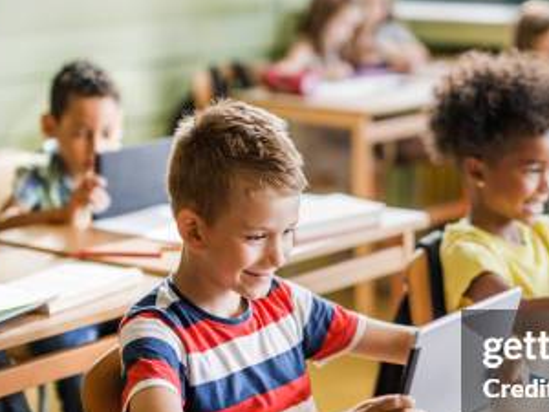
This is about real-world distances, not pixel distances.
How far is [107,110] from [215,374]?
151 cm

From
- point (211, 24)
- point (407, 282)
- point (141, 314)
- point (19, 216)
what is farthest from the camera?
point (211, 24)

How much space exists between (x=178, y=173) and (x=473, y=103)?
31.2 inches

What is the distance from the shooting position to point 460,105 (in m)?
2.47

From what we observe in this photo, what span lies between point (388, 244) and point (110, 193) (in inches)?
35.7

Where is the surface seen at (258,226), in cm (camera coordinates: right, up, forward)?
(-2, -3, 178)

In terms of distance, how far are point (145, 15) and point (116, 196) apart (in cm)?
230

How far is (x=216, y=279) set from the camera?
5.93 ft

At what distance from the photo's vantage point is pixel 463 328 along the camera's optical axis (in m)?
1.62

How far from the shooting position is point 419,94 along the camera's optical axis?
4630 millimetres

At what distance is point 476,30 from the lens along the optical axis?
5.41 m

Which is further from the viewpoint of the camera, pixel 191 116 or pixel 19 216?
pixel 19 216

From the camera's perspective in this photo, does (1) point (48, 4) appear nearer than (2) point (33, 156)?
No

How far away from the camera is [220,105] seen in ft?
6.16

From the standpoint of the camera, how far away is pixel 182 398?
1.73 m

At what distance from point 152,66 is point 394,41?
2.90 ft

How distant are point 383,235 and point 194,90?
7.69 feet

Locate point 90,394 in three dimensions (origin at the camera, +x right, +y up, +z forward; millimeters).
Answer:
(-219, -225, 1709)

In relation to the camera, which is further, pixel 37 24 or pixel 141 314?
pixel 37 24

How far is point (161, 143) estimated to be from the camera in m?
3.04

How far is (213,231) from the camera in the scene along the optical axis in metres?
1.79

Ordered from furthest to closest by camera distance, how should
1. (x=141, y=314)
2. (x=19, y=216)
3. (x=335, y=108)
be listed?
(x=335, y=108), (x=19, y=216), (x=141, y=314)

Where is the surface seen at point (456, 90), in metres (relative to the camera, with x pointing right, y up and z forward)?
(0.32, 0.20, 2.49)
